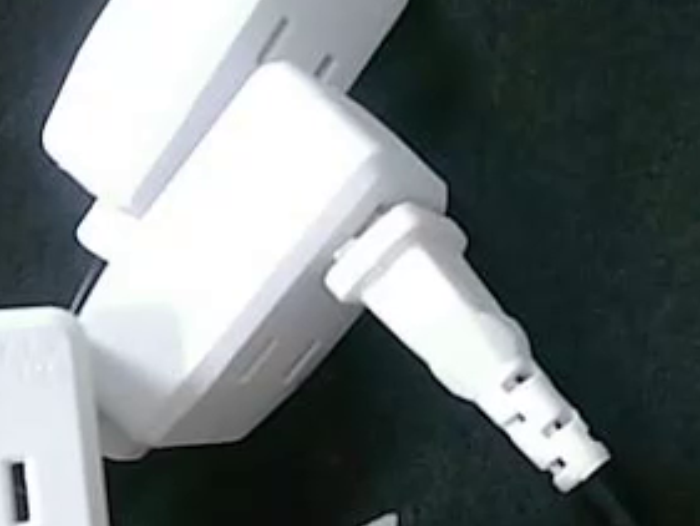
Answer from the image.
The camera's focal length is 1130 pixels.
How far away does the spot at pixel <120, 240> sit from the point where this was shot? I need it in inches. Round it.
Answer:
roughly 6 inches
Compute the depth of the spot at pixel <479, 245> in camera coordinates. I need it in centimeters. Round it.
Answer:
roughly 15 centimeters
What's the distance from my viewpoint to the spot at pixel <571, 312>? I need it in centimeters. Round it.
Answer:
roughly 15 centimeters
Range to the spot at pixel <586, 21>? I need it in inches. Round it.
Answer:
roughly 6 inches
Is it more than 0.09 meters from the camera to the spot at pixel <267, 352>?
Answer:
yes
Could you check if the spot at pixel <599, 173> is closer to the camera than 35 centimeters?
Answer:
yes
